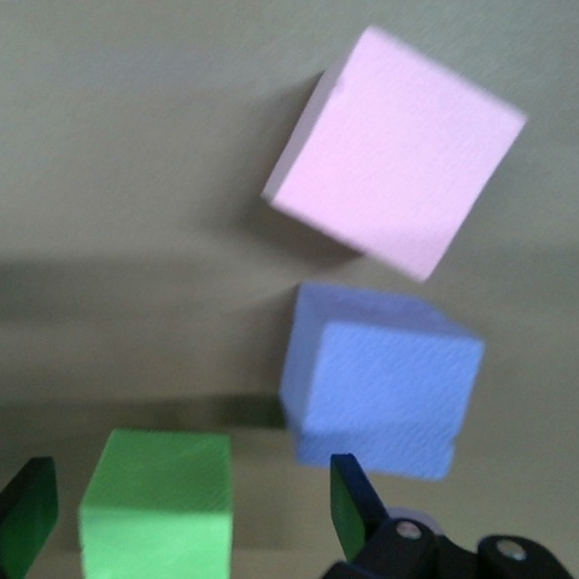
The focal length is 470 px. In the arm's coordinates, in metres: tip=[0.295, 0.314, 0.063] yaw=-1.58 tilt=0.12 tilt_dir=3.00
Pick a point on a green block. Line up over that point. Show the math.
Green block: pixel (156, 503)
Going straight down, the gripper lands at: (203, 380)
Offset right in the picture ≈ -0.015 m
Offset up in the picture ≈ -0.022 m
Picture right, in the arm's axes = (cos(yaw), sin(yaw)) = (cos(-1.58), sin(-1.58)) = (-0.009, -1.000)
Picture up, in the arm's axes = (-sin(yaw), cos(yaw)) = (1.000, -0.009)
Move = offset right × picture right + offset up × picture up = -0.015 × (-0.009, -1.000) + (-0.022) × (1.000, -0.009) = (-0.022, 0.015) m
Target = tip + move = (0.295, 0.314) + (-0.022, 0.015) = (0.273, 0.329) m
Length of the move = √((-0.022)² + 0.015²) = 0.027 m
Lined up before moving (within 0.02 m)? 0.027 ≥ 0.02, so no
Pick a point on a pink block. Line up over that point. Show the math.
Pink block: pixel (392, 151)
Going straight down, the gripper lands at: (203, 380)
Offset right in the picture ≈ 0.064 m
Offset up in the picture ≈ 0.104 m
Picture right, in the arm's axes = (cos(yaw), sin(yaw)) = (cos(-1.58), sin(-1.58)) = (-0.009, -1.000)
Picture up, in the arm's axes = (-sin(yaw), cos(yaw)) = (1.000, -0.009)
Move = offset right × picture right + offset up × picture up = 0.064 × (-0.009, -1.000) + 0.104 × (1.000, -0.009) = (0.103, -0.065) m
Target = tip + move = (0.295, 0.314) + (0.103, -0.065) = (0.398, 0.249) m
Length of the move = √(0.103² + (-0.065)²) = 0.122 m
Lined up before moving (within 0.02 m)? 0.122 ≥ 0.02, so no
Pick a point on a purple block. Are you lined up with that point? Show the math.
Purple block: pixel (380, 375)
Going straight down, the gripper lands at: (203, 380)
Offset right in the picture ≈ 0.067 m
Offset up in the picture ≈ 0.027 m
Picture right, in the arm's axes = (cos(yaw), sin(yaw)) = (cos(-1.58), sin(-1.58)) = (-0.009, -1.000)
Picture up, in the arm's axes = (-sin(yaw), cos(yaw)) = (1.000, -0.009)
Move = offset right × picture right + offset up × picture up = 0.067 × (-0.009, -1.000) + 0.027 × (1.000, -0.009) = (0.026, -0.067) m
Target = tip + move = (0.295, 0.314) + (0.026, -0.067) = (0.321, 0.247) m
Length of the move = √(0.026² + (-0.067)²) = 0.072 m
Lined up (within 0.02 m)? 0.072 ≥ 0.02, so no
